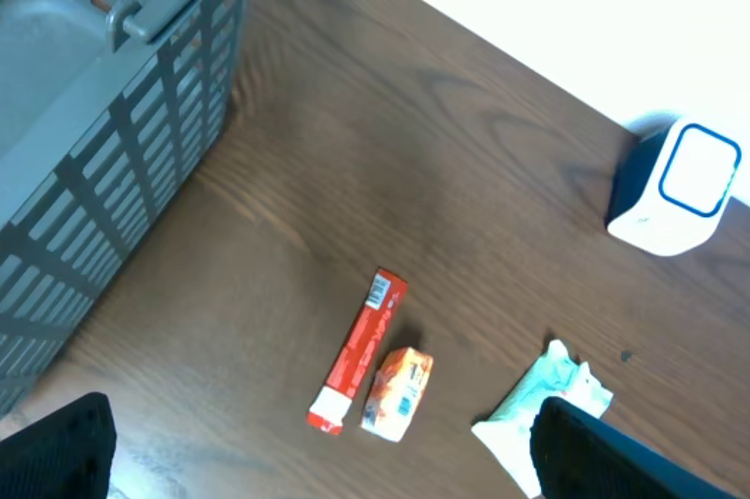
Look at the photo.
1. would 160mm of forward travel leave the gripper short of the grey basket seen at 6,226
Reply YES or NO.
NO
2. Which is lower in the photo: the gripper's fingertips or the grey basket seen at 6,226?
The gripper's fingertips
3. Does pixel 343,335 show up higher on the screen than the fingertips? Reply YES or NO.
YES
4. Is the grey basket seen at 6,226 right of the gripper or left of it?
Left
